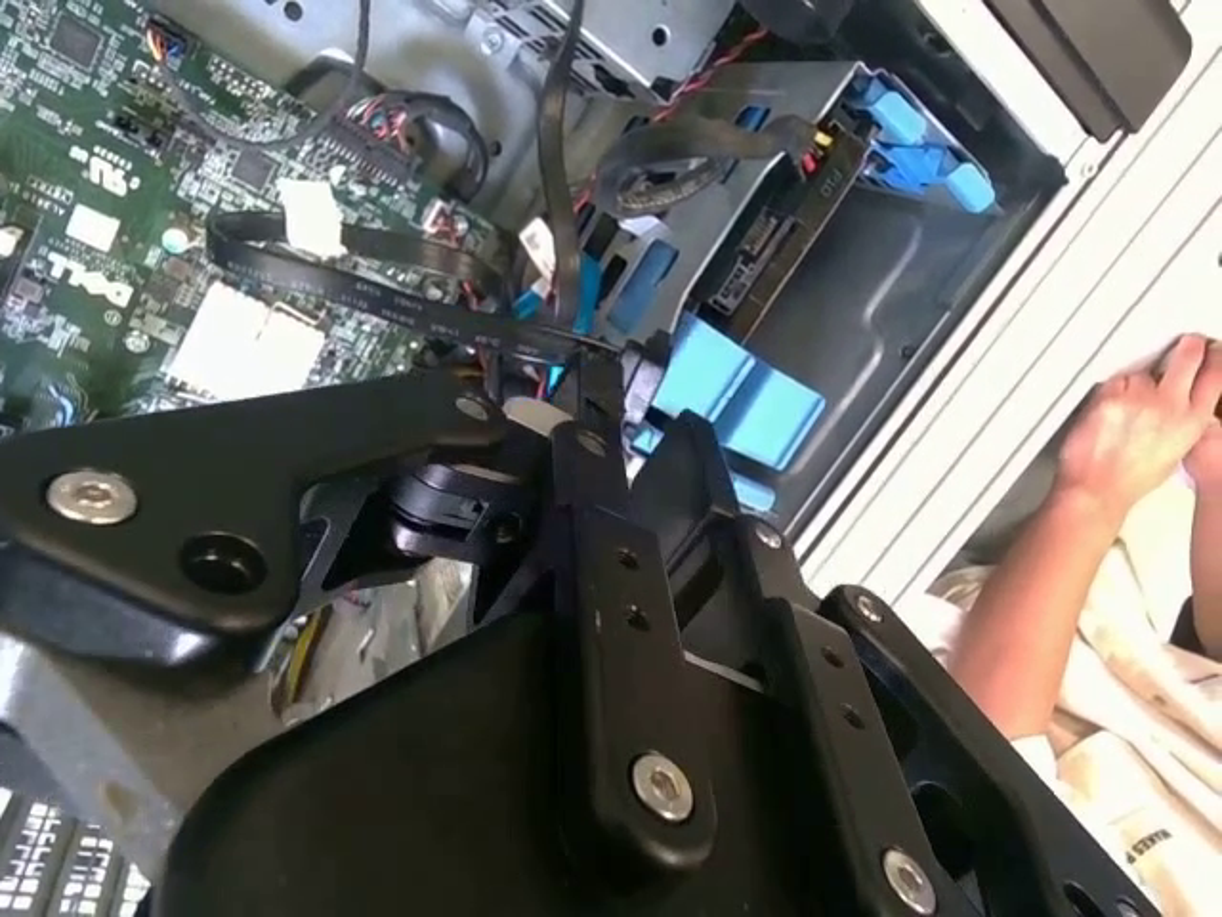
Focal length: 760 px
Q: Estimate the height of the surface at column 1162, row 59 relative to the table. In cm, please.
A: 16.4
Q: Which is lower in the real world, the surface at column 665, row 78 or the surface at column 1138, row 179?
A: surface at column 1138, row 179
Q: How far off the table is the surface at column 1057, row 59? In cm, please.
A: 16.3
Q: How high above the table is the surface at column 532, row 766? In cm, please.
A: 27.2
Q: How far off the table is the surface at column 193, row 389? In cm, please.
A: 1.6
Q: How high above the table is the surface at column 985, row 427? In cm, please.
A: 0.0
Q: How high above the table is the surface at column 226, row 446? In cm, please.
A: 24.0
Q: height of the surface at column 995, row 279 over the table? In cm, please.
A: 16.0
